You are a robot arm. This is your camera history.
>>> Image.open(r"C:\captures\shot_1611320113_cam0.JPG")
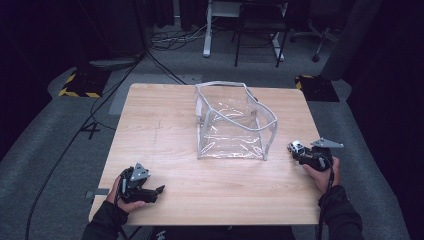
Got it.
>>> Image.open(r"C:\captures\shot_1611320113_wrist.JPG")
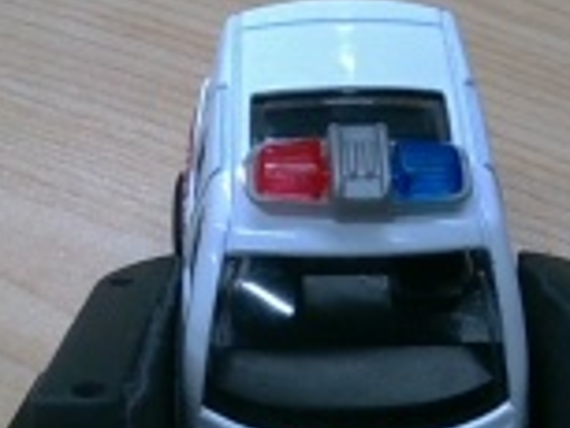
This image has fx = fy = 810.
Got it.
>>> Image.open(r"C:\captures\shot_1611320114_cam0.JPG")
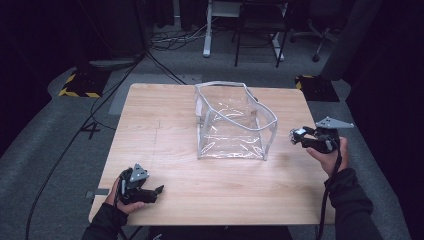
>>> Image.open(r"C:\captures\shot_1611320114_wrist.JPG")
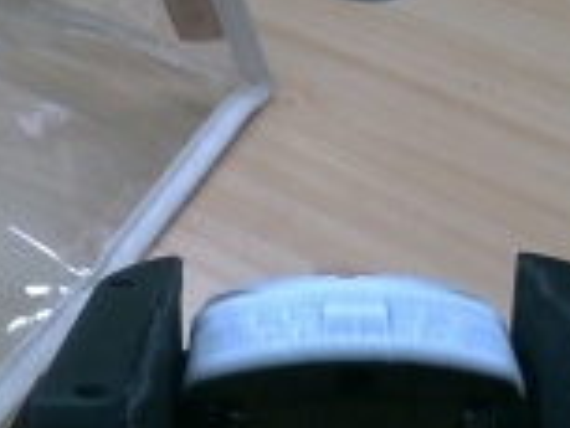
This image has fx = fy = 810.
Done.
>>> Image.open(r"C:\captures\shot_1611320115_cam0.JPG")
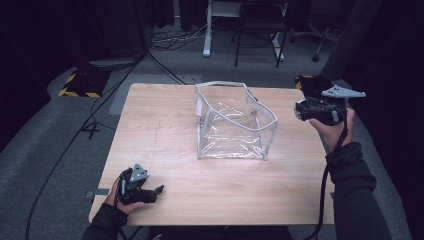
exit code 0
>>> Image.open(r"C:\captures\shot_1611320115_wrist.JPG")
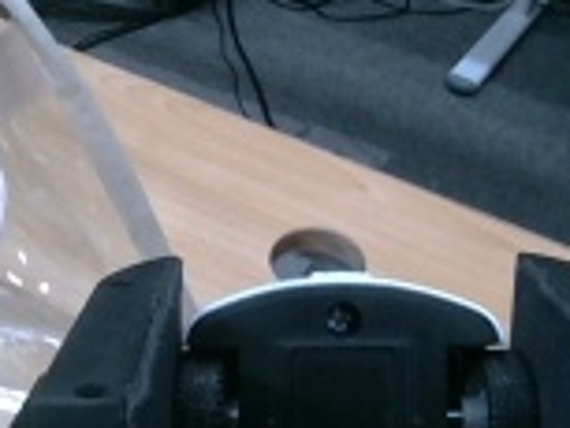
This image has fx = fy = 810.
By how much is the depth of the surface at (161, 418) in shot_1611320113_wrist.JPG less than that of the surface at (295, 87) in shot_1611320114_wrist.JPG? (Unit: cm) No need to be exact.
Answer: 23 cm
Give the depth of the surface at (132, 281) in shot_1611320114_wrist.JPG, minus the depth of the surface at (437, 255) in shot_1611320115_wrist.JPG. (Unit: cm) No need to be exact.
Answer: -33 cm
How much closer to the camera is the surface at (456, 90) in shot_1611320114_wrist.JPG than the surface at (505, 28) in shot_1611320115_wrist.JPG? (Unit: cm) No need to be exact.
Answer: 146 cm
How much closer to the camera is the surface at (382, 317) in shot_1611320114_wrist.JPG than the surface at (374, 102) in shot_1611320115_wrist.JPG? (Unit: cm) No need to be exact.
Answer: 151 cm
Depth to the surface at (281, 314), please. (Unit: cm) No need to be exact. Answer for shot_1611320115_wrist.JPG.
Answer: approximately 9 cm
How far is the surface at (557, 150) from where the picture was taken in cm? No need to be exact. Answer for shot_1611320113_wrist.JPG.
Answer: approximately 14 cm
